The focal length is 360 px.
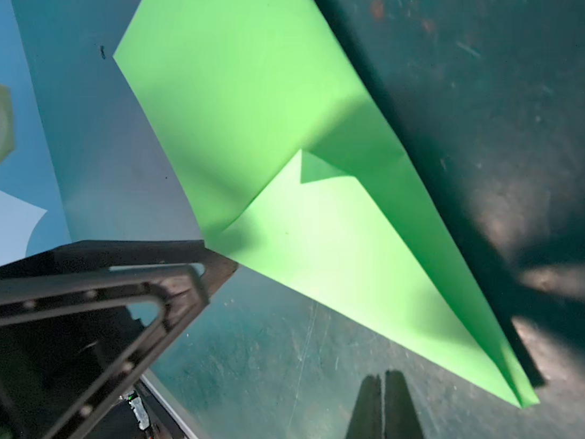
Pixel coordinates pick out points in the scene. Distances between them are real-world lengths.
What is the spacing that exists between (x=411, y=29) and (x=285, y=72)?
5.2 cm

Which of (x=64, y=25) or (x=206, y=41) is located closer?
(x=206, y=41)

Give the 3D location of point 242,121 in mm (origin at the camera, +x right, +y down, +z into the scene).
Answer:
(-19, -39, 159)

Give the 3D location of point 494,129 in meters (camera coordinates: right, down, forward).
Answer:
(0.054, -0.022, 0.085)

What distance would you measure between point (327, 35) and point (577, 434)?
0.443 feet

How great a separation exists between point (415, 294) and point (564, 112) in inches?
2.56

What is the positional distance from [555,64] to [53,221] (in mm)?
763

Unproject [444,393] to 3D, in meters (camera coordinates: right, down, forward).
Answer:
(0.054, 0.057, 0.122)

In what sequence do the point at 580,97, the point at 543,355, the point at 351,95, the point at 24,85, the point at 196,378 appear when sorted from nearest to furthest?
the point at 580,97
the point at 543,355
the point at 351,95
the point at 196,378
the point at 24,85

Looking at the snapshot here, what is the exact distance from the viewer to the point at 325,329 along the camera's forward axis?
17.1 centimetres

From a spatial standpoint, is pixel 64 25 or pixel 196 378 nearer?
pixel 196 378

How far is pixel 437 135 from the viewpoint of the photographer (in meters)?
0.099

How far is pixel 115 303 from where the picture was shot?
0.139 m

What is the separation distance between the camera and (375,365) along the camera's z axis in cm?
14.8

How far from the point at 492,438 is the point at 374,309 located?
5.4cm

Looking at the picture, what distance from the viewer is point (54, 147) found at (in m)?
0.614

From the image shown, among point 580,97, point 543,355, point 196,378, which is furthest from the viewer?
point 196,378

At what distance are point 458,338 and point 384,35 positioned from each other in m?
0.090

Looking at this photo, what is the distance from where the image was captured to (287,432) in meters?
0.229

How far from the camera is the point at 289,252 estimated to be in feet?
0.470

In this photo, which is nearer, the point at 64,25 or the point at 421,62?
the point at 421,62

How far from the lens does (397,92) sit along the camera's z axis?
106mm

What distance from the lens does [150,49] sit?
0.650 feet
